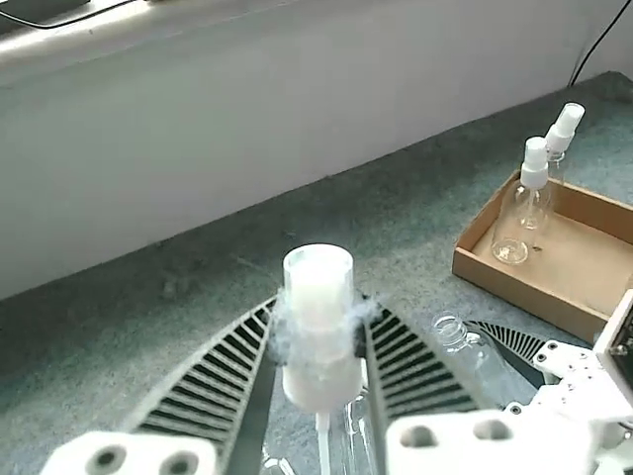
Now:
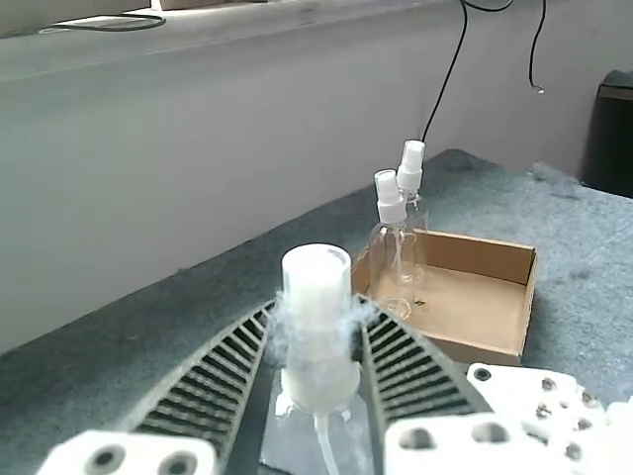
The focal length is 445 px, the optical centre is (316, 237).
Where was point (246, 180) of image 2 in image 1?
[394, 103]
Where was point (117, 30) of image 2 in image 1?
out of view
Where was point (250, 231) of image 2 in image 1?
[389, 148]
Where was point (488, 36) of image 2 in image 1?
out of view
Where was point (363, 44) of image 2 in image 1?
out of view
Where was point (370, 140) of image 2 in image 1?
[524, 63]
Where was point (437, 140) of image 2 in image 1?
[599, 62]
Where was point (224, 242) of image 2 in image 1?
[364, 157]
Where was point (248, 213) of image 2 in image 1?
[390, 132]
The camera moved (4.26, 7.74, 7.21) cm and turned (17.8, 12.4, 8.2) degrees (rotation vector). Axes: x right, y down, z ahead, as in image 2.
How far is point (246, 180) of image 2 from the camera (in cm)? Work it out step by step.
Same point in image 1: (394, 103)
Lens distortion: small
Corrected for the turn = (394, 103) rotated by (-17.8, -12.4, -8.2) degrees = (286, 243)
Parallax in y = 243 − 180 = 63 px
Pixels from centre = 243 − 237 = 6 px
Depth = (focal length × move down − pixels from centre × move ahead) ÷ parallax = (445 × 7.74 − 6 × 7.21) ÷ 63 = (3444.3 − 43.26) ÷ 63 = 3401.04 ÷ 63 = 54.0 cm
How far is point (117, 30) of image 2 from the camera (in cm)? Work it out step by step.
Same point in image 1: out of view, so can't triangulate
Depth ≈ 38.6 cm
